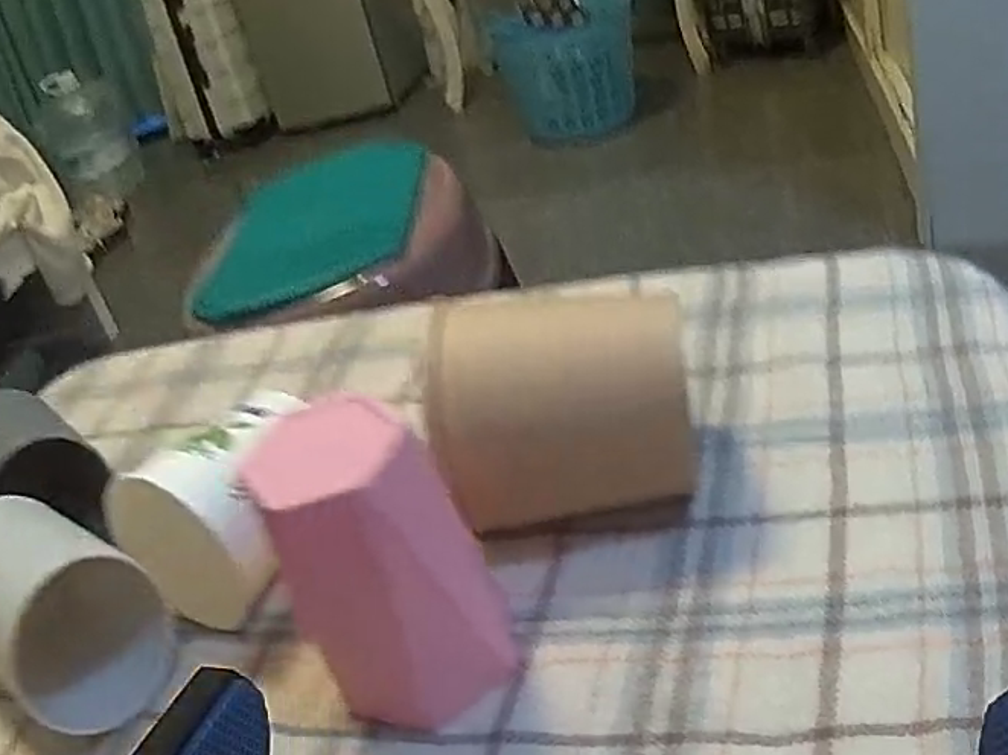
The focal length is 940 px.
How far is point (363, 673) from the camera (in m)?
0.27
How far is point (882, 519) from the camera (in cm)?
31.7
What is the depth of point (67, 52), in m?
2.95
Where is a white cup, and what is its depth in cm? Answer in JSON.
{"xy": [75, 630], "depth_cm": 30.2}
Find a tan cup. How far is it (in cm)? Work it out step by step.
Location: (556, 404)
Edges: (545, 298), (570, 517)
Span in the image = sqrt((570 - 545)**2 + (517 - 298)**2) = 220 px
Real span ~ 7.6 cm
Depth = focal length * real span / span in the image = 940 * 7.6 / 220 = 32.5 cm
